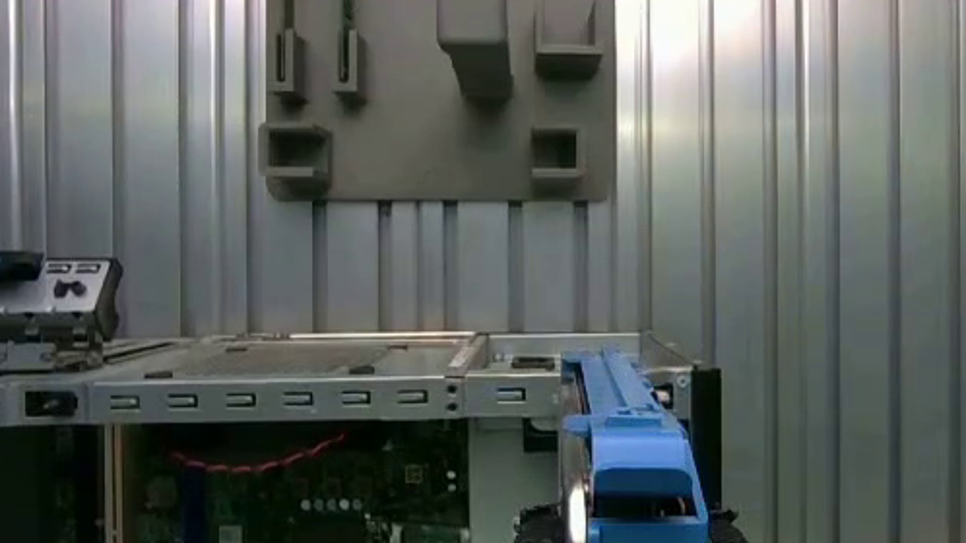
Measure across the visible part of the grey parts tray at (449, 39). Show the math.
Actual size: about 20.6 cm
Edges: (268, 16), (613, 16)
Size in pixels = 613 - 268 = 345 px
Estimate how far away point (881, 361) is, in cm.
48.3
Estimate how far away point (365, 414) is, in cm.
29.6
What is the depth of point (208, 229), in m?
0.461
